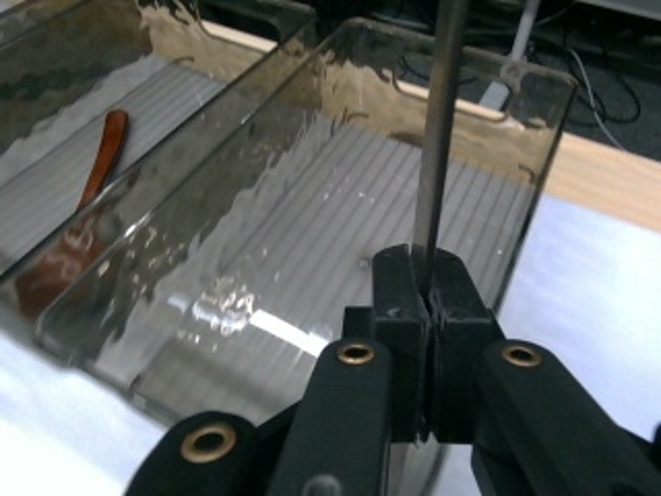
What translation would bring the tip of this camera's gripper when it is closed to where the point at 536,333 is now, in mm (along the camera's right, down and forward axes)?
(95, 41, 126)

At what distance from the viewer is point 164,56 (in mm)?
400

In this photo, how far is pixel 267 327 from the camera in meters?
0.250

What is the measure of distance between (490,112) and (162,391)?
0.258 metres

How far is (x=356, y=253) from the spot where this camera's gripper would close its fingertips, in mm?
164

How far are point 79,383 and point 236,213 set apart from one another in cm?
11.9

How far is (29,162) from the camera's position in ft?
1.102

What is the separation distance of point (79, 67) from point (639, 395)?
41.4 centimetres

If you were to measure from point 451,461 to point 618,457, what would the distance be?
171 millimetres

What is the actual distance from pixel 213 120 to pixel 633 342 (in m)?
0.262

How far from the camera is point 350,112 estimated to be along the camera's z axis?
1.124 ft

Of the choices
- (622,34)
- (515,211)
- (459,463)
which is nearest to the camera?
(459,463)

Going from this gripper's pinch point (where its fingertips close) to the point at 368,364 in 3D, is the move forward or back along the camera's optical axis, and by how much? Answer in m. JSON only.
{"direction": "back", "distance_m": 0.045}

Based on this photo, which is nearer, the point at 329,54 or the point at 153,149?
the point at 153,149

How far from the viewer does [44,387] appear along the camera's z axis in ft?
0.788

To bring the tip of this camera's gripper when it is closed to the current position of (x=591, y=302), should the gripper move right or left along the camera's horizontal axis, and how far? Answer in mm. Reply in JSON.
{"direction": "right", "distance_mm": 131}

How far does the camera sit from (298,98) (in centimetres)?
28.2

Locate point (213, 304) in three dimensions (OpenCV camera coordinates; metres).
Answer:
(-0.065, 0.032, 0.260)

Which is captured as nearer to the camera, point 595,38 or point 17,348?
point 17,348

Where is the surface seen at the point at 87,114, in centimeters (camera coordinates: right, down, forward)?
(-18.4, -10.2, 35.8)

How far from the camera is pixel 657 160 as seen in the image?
1.237 metres

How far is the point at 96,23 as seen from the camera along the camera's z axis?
1.110 feet

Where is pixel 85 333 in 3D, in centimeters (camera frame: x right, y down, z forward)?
(-10.3, 3.7, 19.9)

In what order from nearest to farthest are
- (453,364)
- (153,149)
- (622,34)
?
(453,364), (153,149), (622,34)

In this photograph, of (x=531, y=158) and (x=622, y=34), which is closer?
(x=531, y=158)

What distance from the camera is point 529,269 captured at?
0.261 metres

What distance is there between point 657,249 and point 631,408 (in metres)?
0.109
